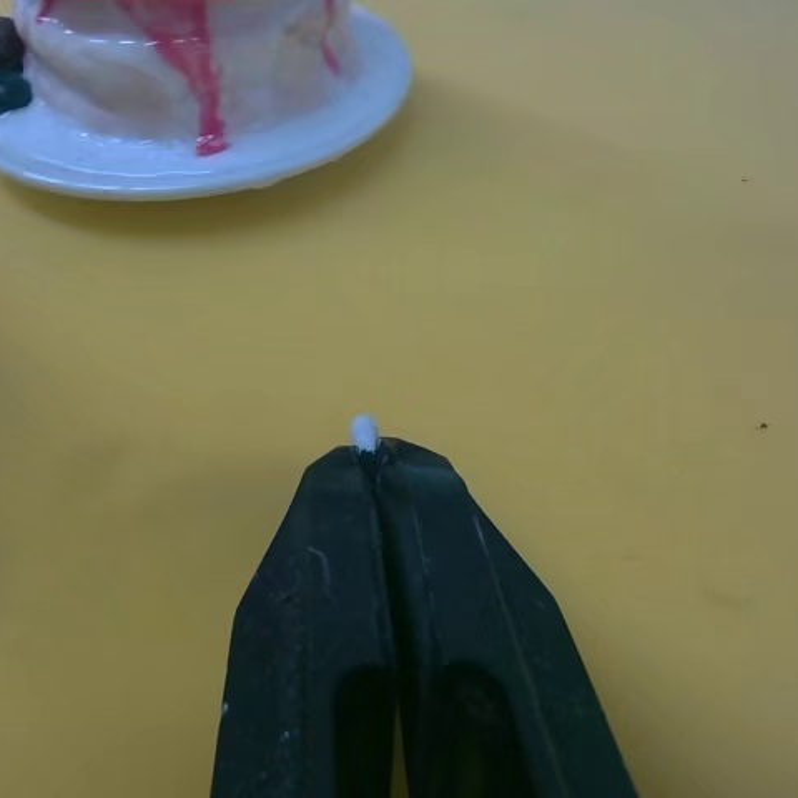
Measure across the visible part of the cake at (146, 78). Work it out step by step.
True span ~ 8.1 cm
Endpoints: (27, 78), (353, 78)
Apparent span = 353 - 27 = 326 px
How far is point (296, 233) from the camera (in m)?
0.141
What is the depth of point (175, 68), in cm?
13.7
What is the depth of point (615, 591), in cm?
8.5
